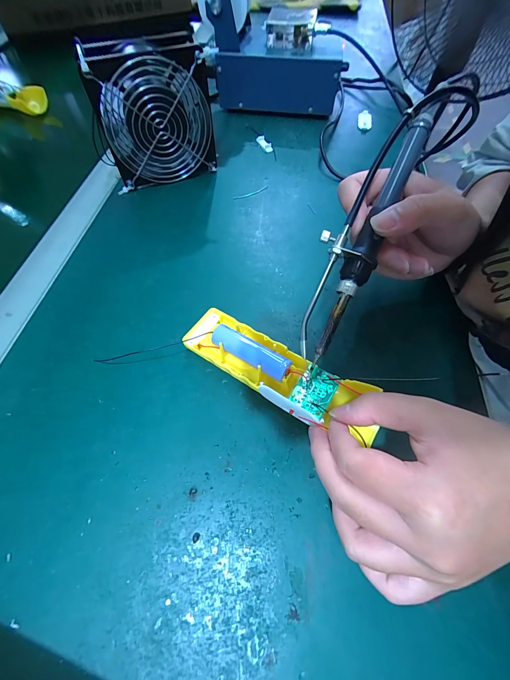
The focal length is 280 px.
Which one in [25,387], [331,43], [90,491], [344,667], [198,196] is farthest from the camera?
[331,43]

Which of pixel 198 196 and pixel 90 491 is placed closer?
pixel 90 491

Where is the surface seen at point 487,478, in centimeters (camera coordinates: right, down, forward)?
(10.3, 6.1, 12.4)

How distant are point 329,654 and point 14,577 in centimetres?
19.0

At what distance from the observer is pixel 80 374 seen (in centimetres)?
23.3

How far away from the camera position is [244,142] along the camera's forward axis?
40.6 centimetres

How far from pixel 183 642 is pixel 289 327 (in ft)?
0.719

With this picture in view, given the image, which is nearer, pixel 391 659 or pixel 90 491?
pixel 391 659

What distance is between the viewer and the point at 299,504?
0.621ft

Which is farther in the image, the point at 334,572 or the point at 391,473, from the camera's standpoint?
the point at 334,572

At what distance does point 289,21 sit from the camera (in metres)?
0.383

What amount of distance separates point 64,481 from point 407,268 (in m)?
0.280

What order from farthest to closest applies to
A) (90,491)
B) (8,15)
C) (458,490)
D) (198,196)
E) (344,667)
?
(8,15) > (198,196) > (90,491) > (344,667) > (458,490)

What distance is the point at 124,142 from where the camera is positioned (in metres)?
0.308

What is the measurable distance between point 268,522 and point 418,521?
98 millimetres

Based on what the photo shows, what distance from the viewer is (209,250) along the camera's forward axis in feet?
1.001

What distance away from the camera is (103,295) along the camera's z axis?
275mm

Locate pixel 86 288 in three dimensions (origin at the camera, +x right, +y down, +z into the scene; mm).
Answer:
(-167, -51, 277)

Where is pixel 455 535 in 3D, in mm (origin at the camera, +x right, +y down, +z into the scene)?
(83, 81, 116)

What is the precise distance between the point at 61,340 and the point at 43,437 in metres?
0.086

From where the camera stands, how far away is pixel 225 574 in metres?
0.171

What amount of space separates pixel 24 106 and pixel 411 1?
65.3cm

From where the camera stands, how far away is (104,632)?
0.519 ft
